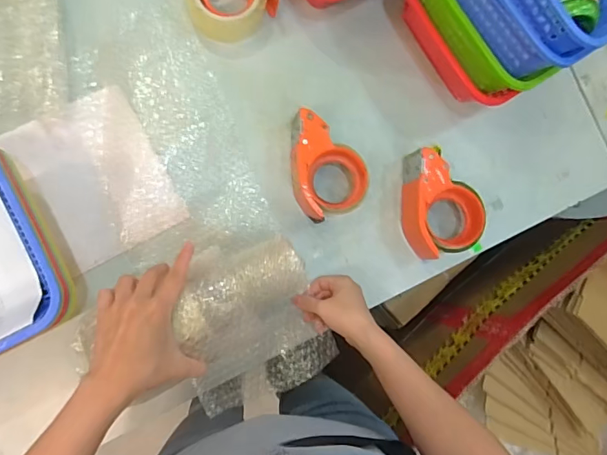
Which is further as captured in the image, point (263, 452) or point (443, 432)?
point (443, 432)

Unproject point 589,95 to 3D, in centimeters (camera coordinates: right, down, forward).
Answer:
(43.8, -20.1, 70.2)

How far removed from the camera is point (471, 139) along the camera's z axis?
66.6 cm

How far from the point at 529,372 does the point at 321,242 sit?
48.9cm

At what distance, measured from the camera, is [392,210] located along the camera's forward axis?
0.64m

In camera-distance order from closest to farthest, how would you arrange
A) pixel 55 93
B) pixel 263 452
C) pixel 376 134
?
pixel 263 452 → pixel 55 93 → pixel 376 134

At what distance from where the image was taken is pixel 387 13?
661 millimetres

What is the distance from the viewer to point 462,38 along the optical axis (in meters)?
0.58

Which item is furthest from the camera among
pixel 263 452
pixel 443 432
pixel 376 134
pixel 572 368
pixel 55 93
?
pixel 572 368

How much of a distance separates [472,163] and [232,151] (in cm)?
34.9

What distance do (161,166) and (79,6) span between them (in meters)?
0.24

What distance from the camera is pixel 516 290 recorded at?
751 millimetres

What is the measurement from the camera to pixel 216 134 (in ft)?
1.93

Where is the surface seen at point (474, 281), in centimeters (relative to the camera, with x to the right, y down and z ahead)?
(33.3, 10.7, 87.2)

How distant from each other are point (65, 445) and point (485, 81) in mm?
611

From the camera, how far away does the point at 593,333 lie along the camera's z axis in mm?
747

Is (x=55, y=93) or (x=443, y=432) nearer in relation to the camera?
(x=443, y=432)

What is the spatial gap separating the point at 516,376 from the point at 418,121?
0.51 metres

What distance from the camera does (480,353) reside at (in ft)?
2.21

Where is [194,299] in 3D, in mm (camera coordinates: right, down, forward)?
(-114, 76, 455)

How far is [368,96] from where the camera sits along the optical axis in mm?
645

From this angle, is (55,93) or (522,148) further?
(522,148)

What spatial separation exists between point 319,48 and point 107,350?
487mm
